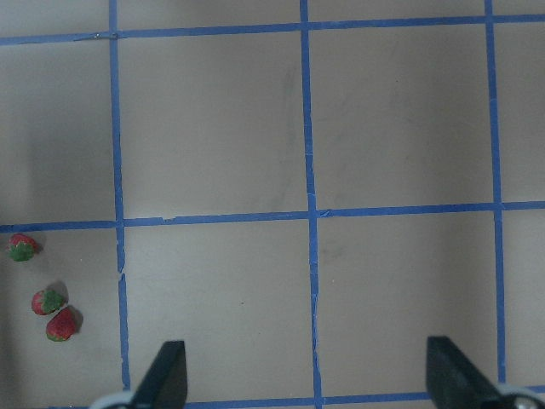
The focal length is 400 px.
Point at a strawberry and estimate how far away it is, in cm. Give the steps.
Position in the image: (48, 302)
Opposite edges: (48, 290), (48, 313)
Span in the image = 313 - 290 = 23 px
Real span: about 2.8 cm
Distance from the camera = focal length * real span / span in the image = 400 * 2.8 / 23 = 48.7 cm
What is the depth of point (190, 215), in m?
0.501
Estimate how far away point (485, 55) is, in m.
0.500
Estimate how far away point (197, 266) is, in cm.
50.3
